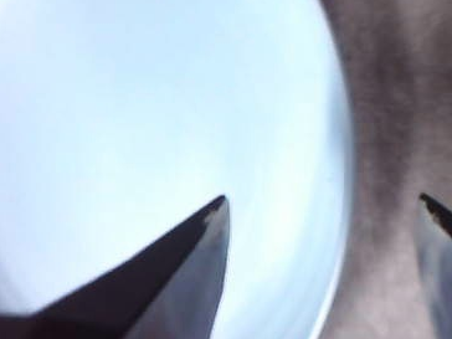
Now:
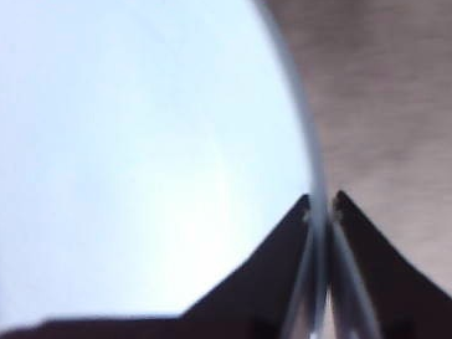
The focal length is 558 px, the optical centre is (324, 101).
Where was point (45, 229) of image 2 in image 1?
out of view
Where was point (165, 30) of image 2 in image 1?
out of view
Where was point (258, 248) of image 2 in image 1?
on the gripper
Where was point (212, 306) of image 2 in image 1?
on the gripper
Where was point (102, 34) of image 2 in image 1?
out of view
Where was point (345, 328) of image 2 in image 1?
on the gripper
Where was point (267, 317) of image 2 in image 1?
on the gripper
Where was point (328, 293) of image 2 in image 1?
on the gripper
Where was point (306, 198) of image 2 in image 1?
on the gripper
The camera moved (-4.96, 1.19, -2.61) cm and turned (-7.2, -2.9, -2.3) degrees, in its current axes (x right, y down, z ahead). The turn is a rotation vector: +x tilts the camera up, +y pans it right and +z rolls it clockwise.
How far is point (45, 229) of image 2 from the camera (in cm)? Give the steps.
Same point in image 1: out of view, so can't triangulate
Depth ≈ 19.1 cm
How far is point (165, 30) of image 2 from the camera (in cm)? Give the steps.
Same point in image 1: out of view, so can't triangulate
Depth ≈ 16.4 cm
